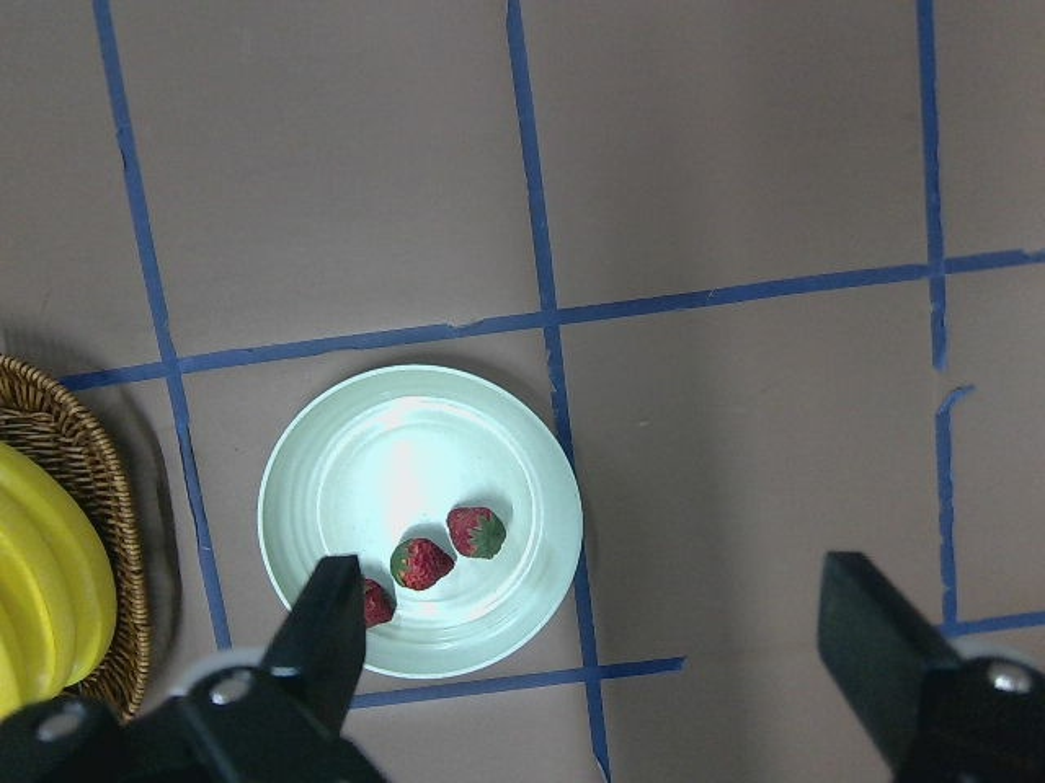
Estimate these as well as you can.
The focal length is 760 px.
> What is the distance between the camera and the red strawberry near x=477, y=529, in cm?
45.7 centimetres
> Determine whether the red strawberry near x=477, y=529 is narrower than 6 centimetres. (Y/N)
Y
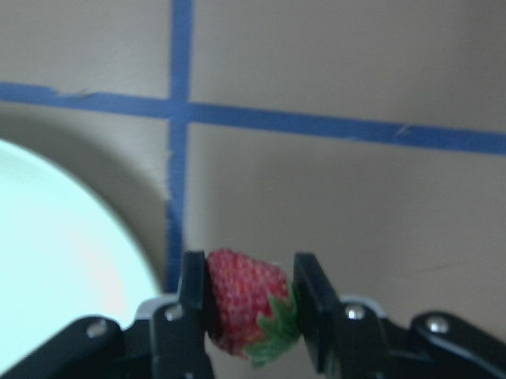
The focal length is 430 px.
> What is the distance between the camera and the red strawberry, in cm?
12.6 centimetres
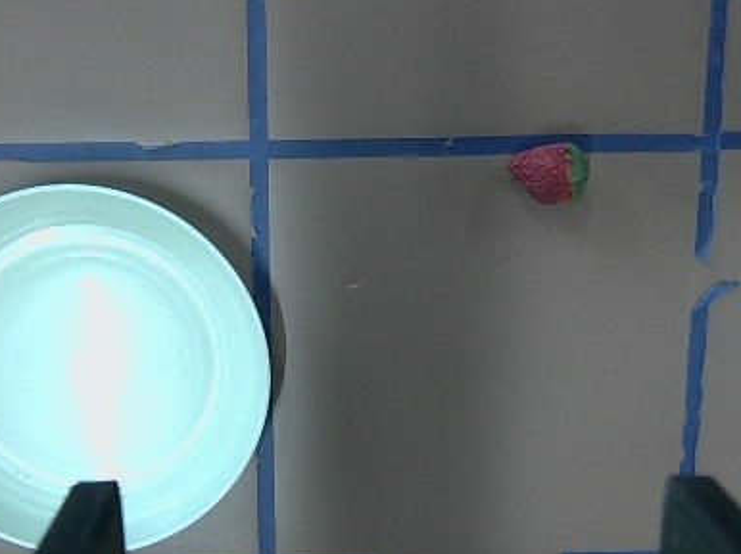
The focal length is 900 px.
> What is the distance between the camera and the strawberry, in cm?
44.0 centimetres
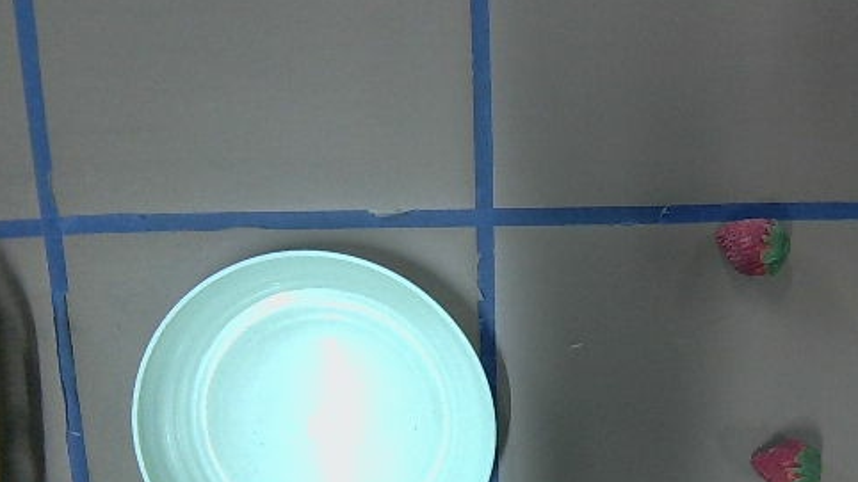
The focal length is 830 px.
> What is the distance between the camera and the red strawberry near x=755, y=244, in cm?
43.4 centimetres
